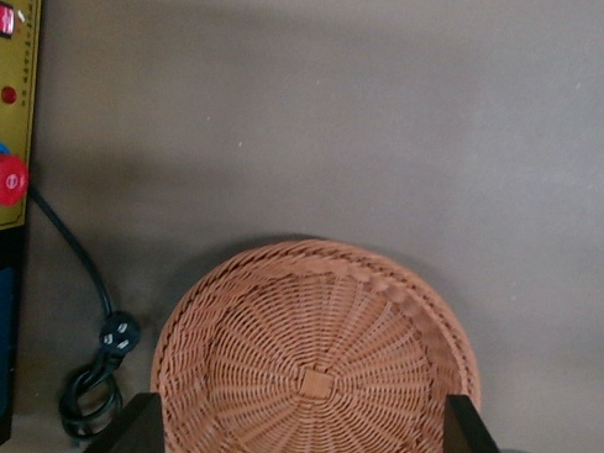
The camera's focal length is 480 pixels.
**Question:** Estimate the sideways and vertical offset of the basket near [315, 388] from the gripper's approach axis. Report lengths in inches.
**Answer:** The gripper should go 0.5 inches left and 5.3 inches down.

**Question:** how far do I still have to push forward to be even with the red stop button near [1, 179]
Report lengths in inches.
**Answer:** Looks like 8.6 inches.

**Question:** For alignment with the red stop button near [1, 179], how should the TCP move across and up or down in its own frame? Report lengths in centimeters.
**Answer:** Move 24.9 centimeters left and 6.9 centimeters up.

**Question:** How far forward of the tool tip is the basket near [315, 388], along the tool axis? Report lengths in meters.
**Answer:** 0.286 meters.

